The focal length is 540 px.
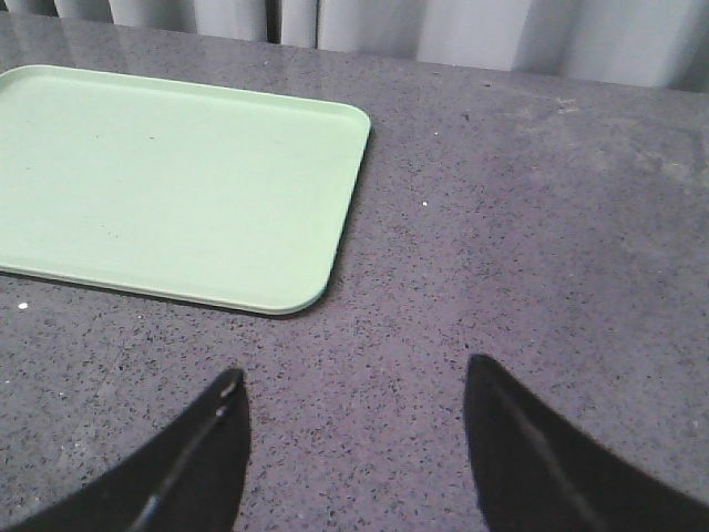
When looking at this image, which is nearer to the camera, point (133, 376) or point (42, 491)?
point (42, 491)

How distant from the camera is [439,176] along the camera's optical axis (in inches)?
19.09

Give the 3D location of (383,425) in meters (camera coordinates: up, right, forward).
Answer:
(-0.098, 0.019, 0.313)

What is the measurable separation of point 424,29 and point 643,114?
0.844 ft

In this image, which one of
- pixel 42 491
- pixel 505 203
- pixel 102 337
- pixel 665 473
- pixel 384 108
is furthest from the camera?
pixel 384 108

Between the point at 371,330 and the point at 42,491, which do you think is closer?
the point at 42,491

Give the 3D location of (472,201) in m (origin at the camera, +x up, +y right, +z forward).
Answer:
(0.044, 0.103, 0.462)

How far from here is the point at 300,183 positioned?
1.527ft

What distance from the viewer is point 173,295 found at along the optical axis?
0.363 metres

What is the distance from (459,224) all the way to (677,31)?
1.194ft

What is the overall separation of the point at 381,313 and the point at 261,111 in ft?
0.898

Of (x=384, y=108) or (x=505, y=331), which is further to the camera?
(x=384, y=108)

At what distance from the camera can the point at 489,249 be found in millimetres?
420

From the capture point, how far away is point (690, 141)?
1.775ft

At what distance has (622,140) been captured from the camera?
53.9cm

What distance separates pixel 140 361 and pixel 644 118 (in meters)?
0.533

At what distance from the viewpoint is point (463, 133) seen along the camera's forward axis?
21.16 inches

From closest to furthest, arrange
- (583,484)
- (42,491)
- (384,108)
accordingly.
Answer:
(583,484)
(42,491)
(384,108)

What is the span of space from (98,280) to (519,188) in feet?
1.123

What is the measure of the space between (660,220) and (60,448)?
1.507 ft

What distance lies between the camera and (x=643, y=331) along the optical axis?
36.9 centimetres

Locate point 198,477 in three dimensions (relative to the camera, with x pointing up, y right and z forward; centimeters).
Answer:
(-3.2, -2.2, 7.9)

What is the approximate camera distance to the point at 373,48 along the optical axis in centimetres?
66.5
